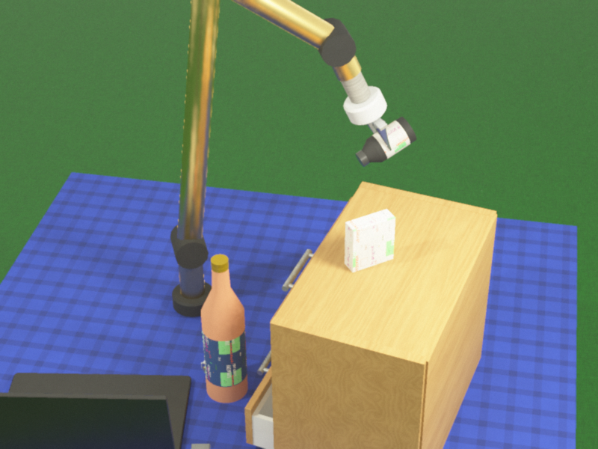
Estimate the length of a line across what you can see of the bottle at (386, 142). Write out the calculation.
Physical size ≈ 11.6 cm
Edge pixels: (359, 160), (410, 127)
Size in pixels = √((410 − 359)² + (160 − 127)²) = 61 px
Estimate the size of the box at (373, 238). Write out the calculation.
Physical size ≈ 8.4 cm
Edge pixels: (344, 248), (393, 232)
Size in pixels = √((393 − 344)² + (248 − 232)²) = 52 px
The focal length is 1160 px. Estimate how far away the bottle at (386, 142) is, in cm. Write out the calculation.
Distance from the camera = focal length × physical size ÷ size in pixels = 1160 × 11.6 ÷ 61 = 220.6 cm
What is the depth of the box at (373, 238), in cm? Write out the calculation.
Distance from the camera = focal length × physical size ÷ size in pixels = 1160 × 8.4 ÷ 52 = 187.4 cm
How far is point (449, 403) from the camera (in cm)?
198.7
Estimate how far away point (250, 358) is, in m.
2.213
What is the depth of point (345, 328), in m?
1.779
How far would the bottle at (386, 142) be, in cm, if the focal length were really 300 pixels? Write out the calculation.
Distance from the camera = focal length × physical size ÷ size in pixels = 300 × 11.6 ÷ 61 = 57.0 cm
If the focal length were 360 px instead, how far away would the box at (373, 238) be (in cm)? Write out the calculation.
Distance from the camera = focal length × physical size ÷ size in pixels = 360 × 8.4 ÷ 52 = 58.2 cm
